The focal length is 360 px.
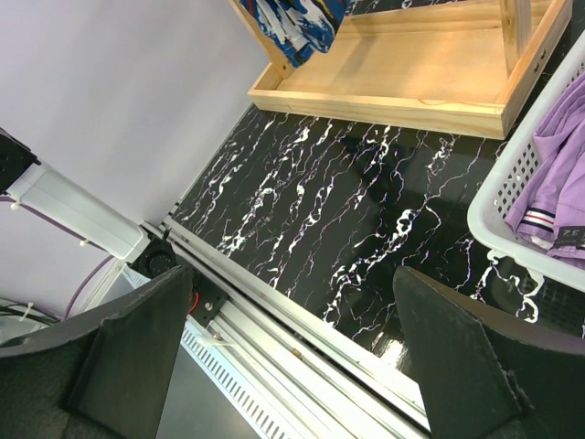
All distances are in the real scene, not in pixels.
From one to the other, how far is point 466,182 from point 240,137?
0.540 meters

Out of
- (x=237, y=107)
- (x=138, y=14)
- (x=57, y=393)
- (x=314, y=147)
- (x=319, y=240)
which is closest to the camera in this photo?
(x=57, y=393)

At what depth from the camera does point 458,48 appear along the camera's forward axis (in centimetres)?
61.8

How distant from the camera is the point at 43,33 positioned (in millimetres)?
657

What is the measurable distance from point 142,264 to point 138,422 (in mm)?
518

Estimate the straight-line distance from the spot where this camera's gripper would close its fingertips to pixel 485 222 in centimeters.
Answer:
28.1

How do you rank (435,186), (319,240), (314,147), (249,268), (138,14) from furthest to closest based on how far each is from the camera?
(138,14)
(314,147)
(249,268)
(319,240)
(435,186)

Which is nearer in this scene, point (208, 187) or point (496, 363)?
point (496, 363)

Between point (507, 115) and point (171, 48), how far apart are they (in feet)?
2.333

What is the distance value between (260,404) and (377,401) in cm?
16.9

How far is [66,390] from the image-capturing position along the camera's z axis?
68 mm

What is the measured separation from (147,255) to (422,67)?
1.900ft

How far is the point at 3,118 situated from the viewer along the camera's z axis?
65.6cm

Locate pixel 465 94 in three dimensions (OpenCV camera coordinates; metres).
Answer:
(0.269, -0.204, 0.563)

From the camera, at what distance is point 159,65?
809 mm

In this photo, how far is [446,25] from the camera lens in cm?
64.5

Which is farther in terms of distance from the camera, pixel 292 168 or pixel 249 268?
pixel 292 168

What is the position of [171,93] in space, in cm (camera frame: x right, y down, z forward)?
(-29.6, -30.8, 84.6)

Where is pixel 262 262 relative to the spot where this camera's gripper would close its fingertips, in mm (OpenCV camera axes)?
(-56, 48, 476)

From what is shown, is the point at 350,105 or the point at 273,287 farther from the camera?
the point at 350,105

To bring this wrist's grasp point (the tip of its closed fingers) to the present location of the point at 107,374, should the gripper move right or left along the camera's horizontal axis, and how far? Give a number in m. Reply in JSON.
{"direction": "left", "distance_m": 0.042}

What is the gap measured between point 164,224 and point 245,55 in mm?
490

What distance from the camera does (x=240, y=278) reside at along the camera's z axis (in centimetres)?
63.2

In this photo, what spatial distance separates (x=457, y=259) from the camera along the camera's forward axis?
1.480ft

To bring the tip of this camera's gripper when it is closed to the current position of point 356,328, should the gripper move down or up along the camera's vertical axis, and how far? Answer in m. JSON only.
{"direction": "down", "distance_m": 0.121}

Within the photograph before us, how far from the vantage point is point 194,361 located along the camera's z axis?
0.595 meters

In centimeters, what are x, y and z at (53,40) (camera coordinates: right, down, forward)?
(-46.0, -34.6, 67.0)
